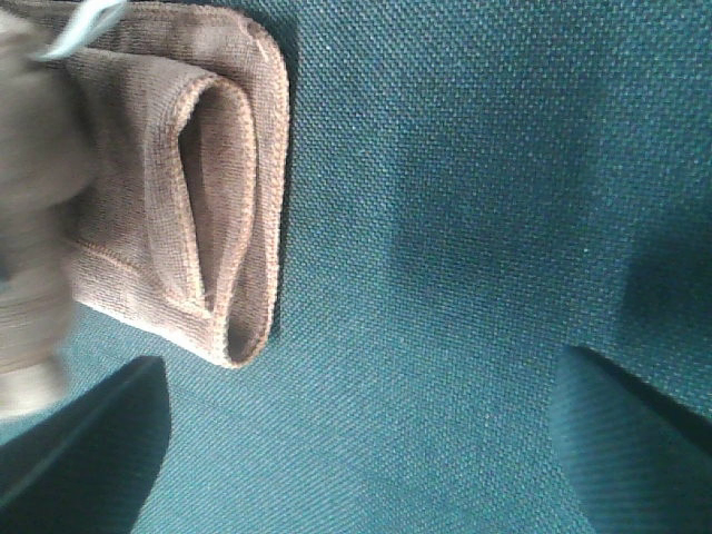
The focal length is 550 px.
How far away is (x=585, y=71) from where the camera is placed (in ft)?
0.44

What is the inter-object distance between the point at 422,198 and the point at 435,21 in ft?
0.16

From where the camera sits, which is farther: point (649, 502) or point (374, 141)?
point (374, 141)

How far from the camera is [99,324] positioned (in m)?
0.26

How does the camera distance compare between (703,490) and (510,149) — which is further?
(510,149)

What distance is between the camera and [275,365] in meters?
0.21

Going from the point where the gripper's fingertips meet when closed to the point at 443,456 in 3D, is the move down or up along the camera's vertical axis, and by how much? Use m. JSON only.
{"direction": "down", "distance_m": 0.035}

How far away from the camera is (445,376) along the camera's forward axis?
172 mm

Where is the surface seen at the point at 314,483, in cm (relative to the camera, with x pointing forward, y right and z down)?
(21.1, -1.6, 8.9)

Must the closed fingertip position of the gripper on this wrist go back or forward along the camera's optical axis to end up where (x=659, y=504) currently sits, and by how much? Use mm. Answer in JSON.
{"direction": "back", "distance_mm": 37}

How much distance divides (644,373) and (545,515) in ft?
0.18

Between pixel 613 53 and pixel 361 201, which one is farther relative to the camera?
pixel 361 201

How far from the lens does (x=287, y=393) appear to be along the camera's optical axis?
0.21 metres

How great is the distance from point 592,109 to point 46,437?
5.12 inches

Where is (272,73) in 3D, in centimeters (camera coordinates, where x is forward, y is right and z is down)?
(16.5, -2.5, -5.2)

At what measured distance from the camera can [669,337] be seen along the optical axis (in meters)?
0.14

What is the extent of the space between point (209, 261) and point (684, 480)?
0.14 meters

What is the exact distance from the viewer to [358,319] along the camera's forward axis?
0.18 meters

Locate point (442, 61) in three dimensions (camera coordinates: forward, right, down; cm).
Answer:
(15.0, 2.3, -5.0)

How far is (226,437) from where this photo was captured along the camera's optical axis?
0.755 feet

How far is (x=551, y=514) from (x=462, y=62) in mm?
131

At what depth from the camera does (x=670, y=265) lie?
13.3 cm

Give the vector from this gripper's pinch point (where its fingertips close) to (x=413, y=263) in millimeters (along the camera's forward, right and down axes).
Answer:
(48, 17, -27)

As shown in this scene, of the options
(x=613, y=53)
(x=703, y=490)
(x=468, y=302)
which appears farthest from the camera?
(x=468, y=302)

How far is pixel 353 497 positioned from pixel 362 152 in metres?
0.12

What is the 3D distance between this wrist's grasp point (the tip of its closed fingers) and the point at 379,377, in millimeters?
65

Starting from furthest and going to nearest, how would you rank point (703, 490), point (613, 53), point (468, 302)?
1. point (468, 302)
2. point (613, 53)
3. point (703, 490)
